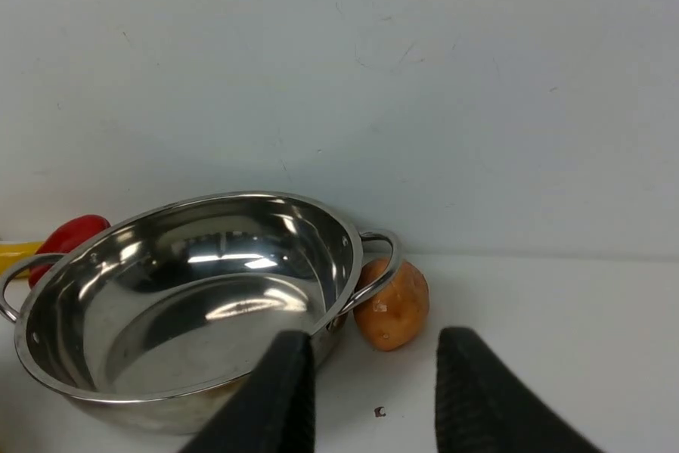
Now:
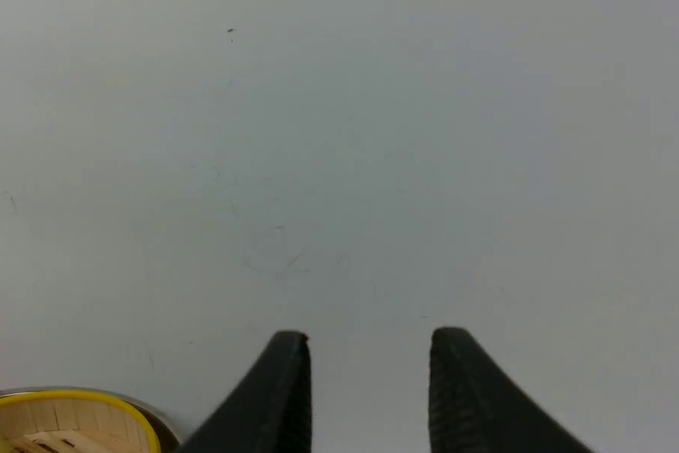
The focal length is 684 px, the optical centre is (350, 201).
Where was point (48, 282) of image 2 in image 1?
[179, 114]
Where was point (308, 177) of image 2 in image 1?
out of view
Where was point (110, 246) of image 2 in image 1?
[228, 69]
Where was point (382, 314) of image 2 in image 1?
[509, 95]
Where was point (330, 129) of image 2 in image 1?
out of view
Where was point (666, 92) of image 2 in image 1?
out of view
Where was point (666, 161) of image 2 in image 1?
out of view
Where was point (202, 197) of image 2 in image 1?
[305, 1]
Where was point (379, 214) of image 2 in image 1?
out of view
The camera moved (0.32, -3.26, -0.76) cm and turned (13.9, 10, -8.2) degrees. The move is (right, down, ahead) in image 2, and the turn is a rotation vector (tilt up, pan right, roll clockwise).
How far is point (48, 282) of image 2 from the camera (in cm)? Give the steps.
Same point in image 1: (179, 114)
Lens distortion: small
Without the rotation = (179, 114) rotated by (-13.9, -10, 8.2) degrees = (49, 247)
Parallax in y = 247 − 282 = -35 px
Pixels from centre = 247 − 201 = 46 px
Depth = (focal length × move down − pixels from centre × move ahead) ÷ parallax = (684 × (-3.26) − 46 × (-0.76)) ÷ (-35) = (-2229.84 − (-34.96)) ÷ (-35) = -2194.88 ÷ (-35) = 62.7 cm
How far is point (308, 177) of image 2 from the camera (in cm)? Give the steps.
Same point in image 1: out of view, so can't triangulate
Depth by eye ≈ 56.0 cm
